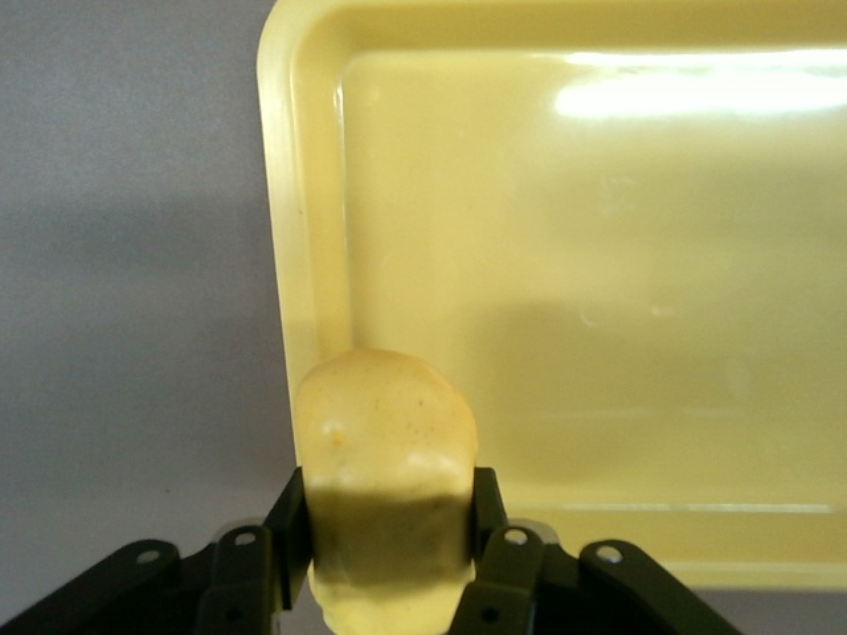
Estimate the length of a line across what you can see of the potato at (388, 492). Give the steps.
Physical span ≈ 4.4 cm
Endpoints: (306, 492), (473, 492)
Span in the image = 473 − 306 = 167 px
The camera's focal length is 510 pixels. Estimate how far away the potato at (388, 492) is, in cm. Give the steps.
Depth = focal length × physical span / span in the image = 510 × 4.4 / 167 = 13.4 cm
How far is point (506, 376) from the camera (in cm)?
25.3
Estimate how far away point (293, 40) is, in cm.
19.3
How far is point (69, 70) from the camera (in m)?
0.218
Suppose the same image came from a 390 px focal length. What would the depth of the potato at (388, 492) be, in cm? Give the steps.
Depth = focal length × physical span / span in the image = 390 × 4.4 / 167 = 10.3 cm
